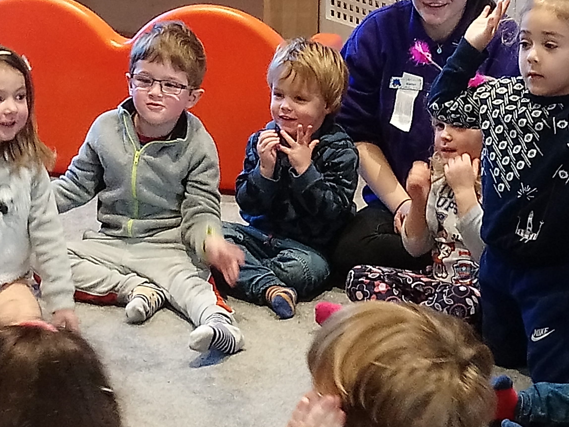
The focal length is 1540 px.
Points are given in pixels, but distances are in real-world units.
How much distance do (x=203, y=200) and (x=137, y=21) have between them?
7.74 feet

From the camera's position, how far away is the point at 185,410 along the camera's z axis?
2.98 m

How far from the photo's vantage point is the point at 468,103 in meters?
3.11

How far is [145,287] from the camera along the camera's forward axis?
3.48 metres

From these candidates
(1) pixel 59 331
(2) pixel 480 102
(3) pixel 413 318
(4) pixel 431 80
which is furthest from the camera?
(4) pixel 431 80

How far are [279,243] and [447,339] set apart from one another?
2.03 metres

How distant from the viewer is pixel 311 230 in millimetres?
3629

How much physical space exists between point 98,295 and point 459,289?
0.83 metres

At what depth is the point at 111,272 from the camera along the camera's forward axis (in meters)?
3.53

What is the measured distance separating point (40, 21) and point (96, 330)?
1.16 meters

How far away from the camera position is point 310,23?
5.10 m

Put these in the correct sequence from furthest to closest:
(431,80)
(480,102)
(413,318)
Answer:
(431,80) > (480,102) > (413,318)

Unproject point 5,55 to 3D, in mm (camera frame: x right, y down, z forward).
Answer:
(-561, -318, 3099)

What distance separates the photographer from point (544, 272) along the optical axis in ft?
9.90

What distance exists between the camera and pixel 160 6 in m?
5.69

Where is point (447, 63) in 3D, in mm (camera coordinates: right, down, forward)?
(345, -319, 3260)

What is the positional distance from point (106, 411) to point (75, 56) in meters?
3.00

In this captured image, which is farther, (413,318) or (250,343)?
(250,343)

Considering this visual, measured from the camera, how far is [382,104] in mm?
3787

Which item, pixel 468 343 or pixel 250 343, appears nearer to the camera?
pixel 468 343

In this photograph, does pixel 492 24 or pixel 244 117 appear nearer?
pixel 492 24

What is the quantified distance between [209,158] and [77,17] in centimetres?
84

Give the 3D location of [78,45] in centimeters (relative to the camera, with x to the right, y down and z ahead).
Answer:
(-56, -46, 420)
